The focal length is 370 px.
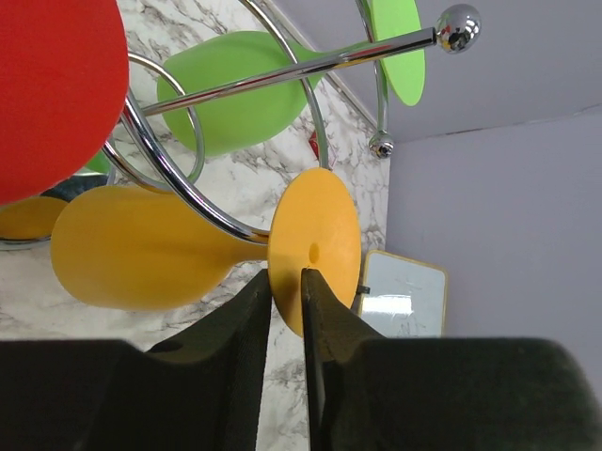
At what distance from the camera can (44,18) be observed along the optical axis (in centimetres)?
7.3

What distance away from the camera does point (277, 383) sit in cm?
52.7

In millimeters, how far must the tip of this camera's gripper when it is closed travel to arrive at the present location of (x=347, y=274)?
43

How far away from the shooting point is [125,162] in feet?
0.54

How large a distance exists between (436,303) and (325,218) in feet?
2.26

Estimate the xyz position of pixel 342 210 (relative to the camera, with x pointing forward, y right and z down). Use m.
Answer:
(0.177, 0.018, -0.009)

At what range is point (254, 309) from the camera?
9.9cm

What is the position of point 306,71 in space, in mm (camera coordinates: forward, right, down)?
(142, 1, -61)

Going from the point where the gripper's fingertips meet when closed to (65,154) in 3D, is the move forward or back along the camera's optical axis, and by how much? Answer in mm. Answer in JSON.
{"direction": "back", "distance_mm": 74}

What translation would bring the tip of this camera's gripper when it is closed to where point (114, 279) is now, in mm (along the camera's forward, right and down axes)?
(36, -89, 6)

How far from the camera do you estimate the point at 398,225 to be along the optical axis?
3.050 feet

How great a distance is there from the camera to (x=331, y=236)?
0.17 metres

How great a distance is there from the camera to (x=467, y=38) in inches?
4.34

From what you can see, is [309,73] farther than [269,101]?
No

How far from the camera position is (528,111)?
2.523 ft

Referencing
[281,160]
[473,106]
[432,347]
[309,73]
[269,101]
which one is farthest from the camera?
[473,106]

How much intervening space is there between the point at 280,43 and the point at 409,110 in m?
0.67

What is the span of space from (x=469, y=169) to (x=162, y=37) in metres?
0.72

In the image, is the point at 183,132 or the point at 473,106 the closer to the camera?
the point at 183,132

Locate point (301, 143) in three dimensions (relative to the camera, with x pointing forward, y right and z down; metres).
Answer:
(0.589, -0.005, -0.139)

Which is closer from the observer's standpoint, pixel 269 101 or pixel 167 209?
pixel 167 209

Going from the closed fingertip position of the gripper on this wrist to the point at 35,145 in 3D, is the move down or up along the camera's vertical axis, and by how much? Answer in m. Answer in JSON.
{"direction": "up", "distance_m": 0.035}

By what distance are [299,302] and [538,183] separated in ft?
2.67

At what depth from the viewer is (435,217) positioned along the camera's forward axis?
0.88 metres

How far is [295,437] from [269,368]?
14.0 centimetres

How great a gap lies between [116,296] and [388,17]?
0.20m

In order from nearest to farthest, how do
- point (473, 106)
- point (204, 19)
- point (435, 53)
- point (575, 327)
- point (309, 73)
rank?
point (309, 73)
point (204, 19)
point (435, 53)
point (575, 327)
point (473, 106)
